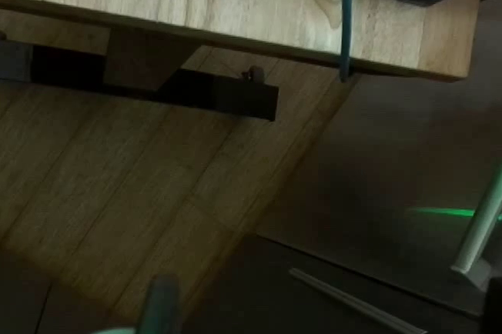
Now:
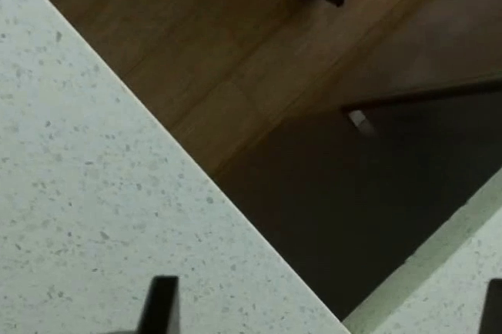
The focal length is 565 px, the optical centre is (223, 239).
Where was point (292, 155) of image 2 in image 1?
[258, 305]
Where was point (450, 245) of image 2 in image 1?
out of view
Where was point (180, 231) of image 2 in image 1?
out of view
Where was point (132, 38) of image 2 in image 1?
[90, 190]
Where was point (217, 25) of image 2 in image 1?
[164, 158]
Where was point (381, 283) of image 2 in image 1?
out of view
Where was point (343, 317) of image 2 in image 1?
out of view
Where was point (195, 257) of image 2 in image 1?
out of view
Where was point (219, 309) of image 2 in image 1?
out of view
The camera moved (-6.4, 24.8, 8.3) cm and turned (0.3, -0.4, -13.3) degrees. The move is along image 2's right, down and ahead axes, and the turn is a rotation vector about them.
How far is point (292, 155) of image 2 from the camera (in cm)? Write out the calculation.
Match in image 1: (258, 305)
Lens distortion: small
Without the rotation = (258, 305) rotated by (-0.3, 0.4, 13.3) degrees = (245, 315)
Disparity in y = 315 − 155 = 160 px
Pixels from centre = 315 − 239 = 76 px
Depth = (focal length × move down − pixels from centre × move ahead) ÷ disparity = (565 × 24.8 − 76 × 8.3) ÷ 160 = (14012 − 630.8) ÷ 160 = 13381.2 ÷ 160 = 83.6 cm
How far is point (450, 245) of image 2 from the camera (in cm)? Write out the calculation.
Match in image 1: out of view, so can't triangulate
Depth ≈ 33.1 cm
